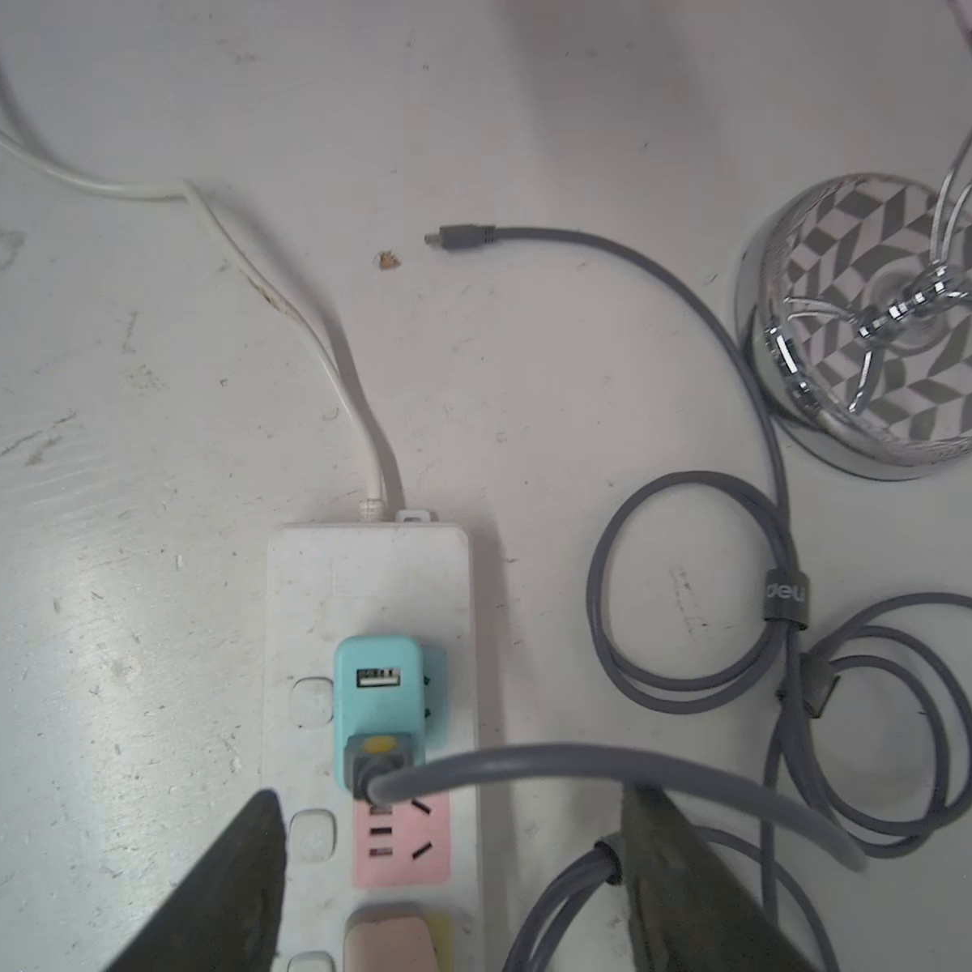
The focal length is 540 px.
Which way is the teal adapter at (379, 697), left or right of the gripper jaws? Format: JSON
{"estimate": "left"}
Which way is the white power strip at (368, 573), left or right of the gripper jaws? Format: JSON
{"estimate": "left"}
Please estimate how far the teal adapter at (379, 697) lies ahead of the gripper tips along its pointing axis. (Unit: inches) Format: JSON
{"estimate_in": 2.6}
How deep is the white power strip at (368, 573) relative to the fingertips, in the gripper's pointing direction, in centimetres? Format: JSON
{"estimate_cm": 11.3}
